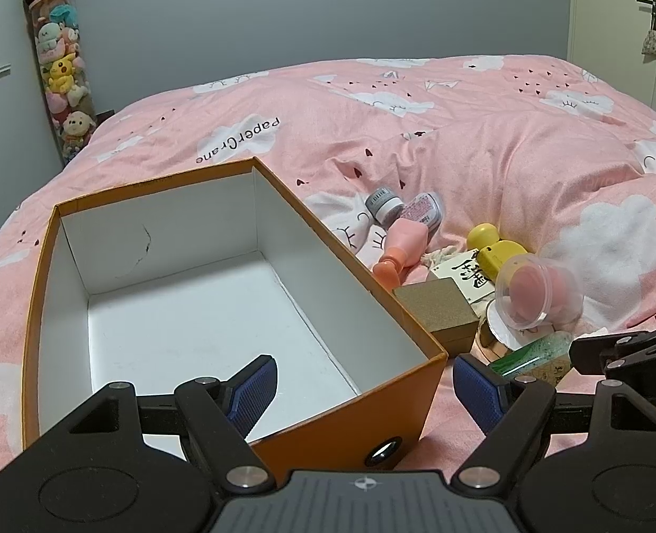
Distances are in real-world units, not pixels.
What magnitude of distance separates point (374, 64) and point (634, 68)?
169.0 centimetres

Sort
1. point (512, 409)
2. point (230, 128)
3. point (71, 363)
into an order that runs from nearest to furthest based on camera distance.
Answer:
point (512, 409) < point (71, 363) < point (230, 128)

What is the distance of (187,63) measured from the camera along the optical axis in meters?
1.80

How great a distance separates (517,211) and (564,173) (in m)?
0.07

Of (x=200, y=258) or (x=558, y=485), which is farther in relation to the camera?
(x=200, y=258)

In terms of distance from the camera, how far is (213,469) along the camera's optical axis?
0.06 metres

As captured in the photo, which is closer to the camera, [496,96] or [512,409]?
[512,409]

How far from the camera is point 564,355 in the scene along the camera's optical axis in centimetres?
25.7

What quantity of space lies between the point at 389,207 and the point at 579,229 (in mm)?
226

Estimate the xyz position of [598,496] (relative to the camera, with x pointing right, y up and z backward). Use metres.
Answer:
(0.041, -0.036, -0.043)

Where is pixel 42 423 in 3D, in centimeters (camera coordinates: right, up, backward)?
(-14.8, -7.8, -15.2)

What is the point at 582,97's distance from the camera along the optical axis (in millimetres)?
828

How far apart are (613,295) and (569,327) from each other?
4.9 centimetres

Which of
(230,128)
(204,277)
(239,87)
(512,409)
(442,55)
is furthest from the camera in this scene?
(442,55)

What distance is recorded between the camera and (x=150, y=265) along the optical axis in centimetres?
38.5

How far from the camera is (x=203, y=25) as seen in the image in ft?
5.59

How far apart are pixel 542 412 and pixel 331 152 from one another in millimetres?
574

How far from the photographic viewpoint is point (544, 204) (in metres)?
0.35

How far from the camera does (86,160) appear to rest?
0.74 metres

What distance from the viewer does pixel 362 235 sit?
45.4 centimetres

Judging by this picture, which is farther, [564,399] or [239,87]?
[239,87]

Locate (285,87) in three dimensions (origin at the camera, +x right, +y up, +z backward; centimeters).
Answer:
(-9.1, 36.2, -74.4)

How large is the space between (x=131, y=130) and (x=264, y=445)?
99.4 cm
